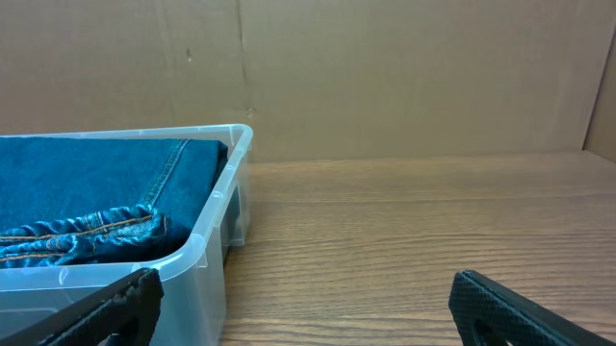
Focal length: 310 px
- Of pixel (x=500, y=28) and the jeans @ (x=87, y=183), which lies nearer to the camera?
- The jeans @ (x=87, y=183).
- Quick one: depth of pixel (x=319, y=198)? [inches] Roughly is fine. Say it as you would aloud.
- Twenty inches.
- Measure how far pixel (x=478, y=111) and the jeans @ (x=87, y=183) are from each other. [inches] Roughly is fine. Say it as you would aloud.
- Twenty-five inches.
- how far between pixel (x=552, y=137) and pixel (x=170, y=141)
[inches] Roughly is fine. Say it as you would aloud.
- Twenty-eight inches.
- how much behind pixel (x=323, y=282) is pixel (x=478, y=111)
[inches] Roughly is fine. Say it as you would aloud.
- Ten inches.
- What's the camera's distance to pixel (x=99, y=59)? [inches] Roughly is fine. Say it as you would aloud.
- Twenty-two inches.
